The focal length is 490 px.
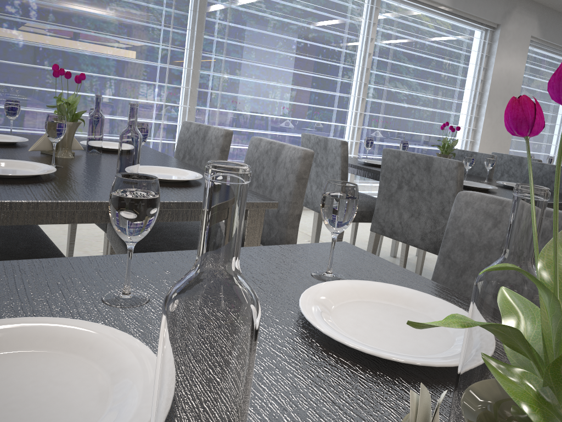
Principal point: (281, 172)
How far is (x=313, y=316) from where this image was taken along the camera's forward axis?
0.52 m

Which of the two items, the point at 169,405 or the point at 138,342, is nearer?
the point at 169,405

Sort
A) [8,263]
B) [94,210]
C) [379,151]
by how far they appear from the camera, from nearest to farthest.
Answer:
1. [8,263]
2. [94,210]
3. [379,151]

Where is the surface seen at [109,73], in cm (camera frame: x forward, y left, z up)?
(343, 121, 70)

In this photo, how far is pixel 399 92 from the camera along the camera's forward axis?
5.01 metres

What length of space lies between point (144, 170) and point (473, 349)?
1181 mm

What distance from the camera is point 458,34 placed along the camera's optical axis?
5344 mm

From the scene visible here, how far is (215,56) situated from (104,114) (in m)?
0.97

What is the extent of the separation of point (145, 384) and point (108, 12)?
3305 millimetres

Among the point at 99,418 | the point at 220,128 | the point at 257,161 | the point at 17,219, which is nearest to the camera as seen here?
the point at 99,418

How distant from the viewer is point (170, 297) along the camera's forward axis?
24 centimetres

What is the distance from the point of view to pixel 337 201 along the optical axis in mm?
664

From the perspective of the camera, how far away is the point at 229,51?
389cm

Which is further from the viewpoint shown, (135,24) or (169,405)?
(135,24)

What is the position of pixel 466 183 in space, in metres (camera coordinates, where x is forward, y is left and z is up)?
(2.22, -0.85, -0.05)

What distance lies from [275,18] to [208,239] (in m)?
4.05

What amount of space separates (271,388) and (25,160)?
1185 millimetres

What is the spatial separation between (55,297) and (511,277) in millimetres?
447

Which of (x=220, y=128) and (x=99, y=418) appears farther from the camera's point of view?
(x=220, y=128)

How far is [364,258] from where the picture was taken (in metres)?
0.82

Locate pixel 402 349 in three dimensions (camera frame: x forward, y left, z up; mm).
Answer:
(499, -125, -182)

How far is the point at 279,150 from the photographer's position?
1499 mm

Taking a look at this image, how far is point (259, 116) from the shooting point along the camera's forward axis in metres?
4.16
